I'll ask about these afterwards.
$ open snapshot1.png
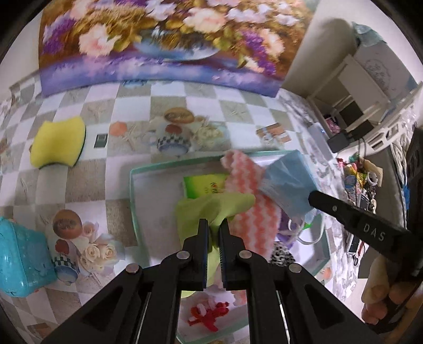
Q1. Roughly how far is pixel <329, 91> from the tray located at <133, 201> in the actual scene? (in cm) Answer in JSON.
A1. {"result_cm": 80.8}

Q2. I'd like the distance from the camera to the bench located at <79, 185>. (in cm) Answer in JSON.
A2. {"result_cm": 16.7}

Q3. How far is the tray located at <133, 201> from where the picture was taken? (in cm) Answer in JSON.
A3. {"result_cm": 17.3}

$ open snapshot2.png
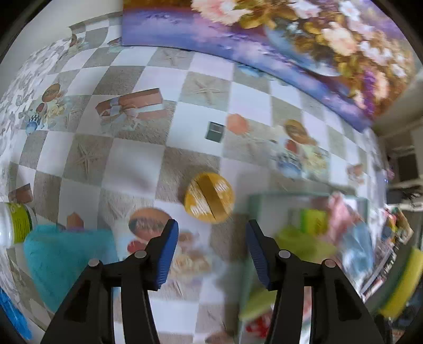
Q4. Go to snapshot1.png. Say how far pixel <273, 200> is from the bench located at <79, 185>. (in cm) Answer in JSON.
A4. {"result_cm": 25.2}

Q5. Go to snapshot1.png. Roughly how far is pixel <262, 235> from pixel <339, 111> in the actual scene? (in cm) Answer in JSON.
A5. {"result_cm": 88.0}

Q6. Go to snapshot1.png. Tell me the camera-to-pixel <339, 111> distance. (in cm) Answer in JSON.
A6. {"result_cm": 60.1}

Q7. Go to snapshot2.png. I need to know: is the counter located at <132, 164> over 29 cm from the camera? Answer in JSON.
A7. {"result": false}

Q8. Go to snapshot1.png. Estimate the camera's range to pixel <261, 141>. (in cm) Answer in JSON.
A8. {"result_cm": 29.5}

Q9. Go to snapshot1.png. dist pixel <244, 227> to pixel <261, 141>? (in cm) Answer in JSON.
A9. {"result_cm": 18.6}

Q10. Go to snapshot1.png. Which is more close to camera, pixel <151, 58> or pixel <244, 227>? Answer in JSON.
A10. {"result": "pixel <244, 227>"}

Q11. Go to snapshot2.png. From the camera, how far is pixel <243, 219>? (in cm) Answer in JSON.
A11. {"result_cm": 18.5}

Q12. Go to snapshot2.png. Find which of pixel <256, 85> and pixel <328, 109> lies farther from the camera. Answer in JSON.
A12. {"result": "pixel <328, 109>"}

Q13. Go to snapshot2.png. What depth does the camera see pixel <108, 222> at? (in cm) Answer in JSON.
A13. {"result_cm": 15.2}

